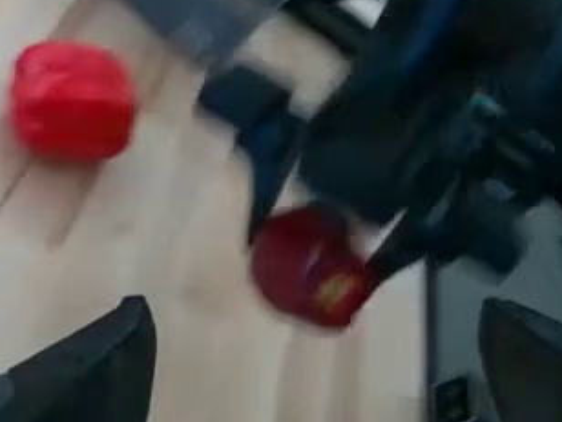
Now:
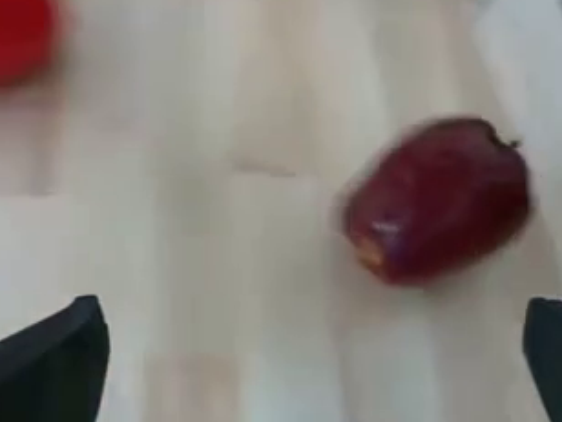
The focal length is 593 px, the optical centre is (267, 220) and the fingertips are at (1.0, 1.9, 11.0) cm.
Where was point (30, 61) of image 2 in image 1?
[88, 157]
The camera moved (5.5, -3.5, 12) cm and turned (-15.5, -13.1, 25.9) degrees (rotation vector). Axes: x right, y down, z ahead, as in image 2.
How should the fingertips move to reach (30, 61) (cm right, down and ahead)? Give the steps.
In image 1: (88, 157)
Lens distortion: small
Without the rotation = (88, 157) rotated by (15.5, 13.1, -25.9) degrees = (175, 55)
Shift in x = 175 - 30 = 145 px
Pixels from centre = 175 - 267 = -92 px
Depth = (focal length * move right - pixels from centre * move ahead) / shift = (593 * 5.5 - (-92) * 12) / 145 = (3261.5 - (-1104)) / 145 = 4365.5 / 145 = 30.1 cm
Right of the camera: about -12.2 cm
Down from the camera: about -8.1 cm
From the fingertips = (right, down, depth) - fingertips = (-12.2, -8.1, 30.1) - (1.0, 1.9, 11.0) = (-13.2, -10.0, 19.1) cm
Would closing now pinch that exact spot? no
